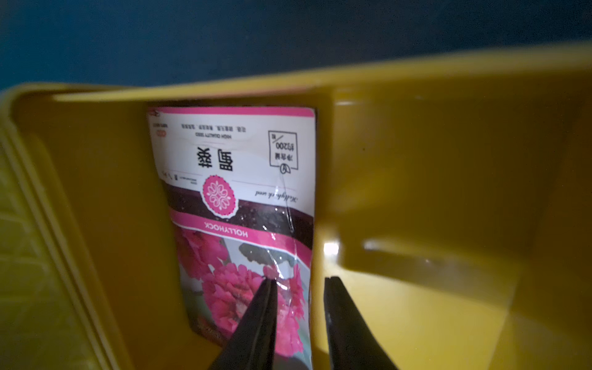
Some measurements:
Does the magenta-flower packet at (x=235, y=156) lie on the left-hand or right-hand side of the gripper?
left
Is the gripper going to be short of the magenta-flower packet at (x=235, y=156) even after moving 10 millimetres in the direction it points? Return a boolean.
true
Looking through the gripper camera, what's the vertical distance between the gripper's aim line and the magenta-flower packet at (x=235, y=156)?
up: 55 millimetres
